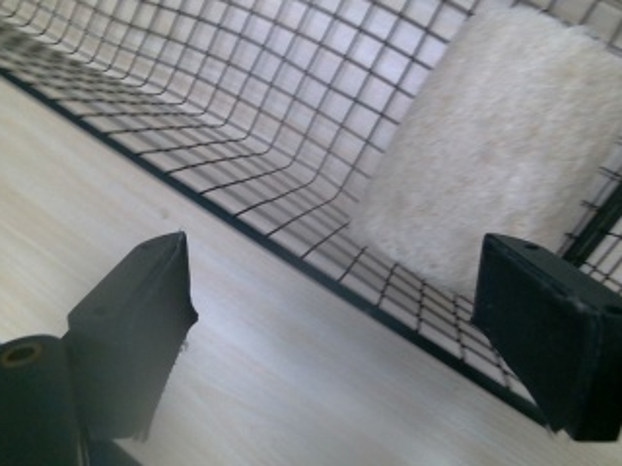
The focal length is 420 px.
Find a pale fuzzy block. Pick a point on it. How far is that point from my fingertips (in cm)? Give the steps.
Where the fingertips would meet: pixel (328, 257), depth: about 11.2 cm
Pale fuzzy block: pixel (508, 133), depth: about 11.4 cm
Forward = object depth - fingertip depth = 11.4 - 11.2 = 0.2 cm
Right of the fingertips: about 4.9 cm
Down from the fingertips: about -3.4 cm
Straight-line distance = sqrt(forward^2 + right^2 + down^2) = sqrt(0.2^2 + 4.9^2 + (-3.4)^2) = 6.0 cm
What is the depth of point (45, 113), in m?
0.25
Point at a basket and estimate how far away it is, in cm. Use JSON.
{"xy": [247, 94], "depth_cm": 20.6}
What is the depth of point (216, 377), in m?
0.23
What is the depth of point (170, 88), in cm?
22.1
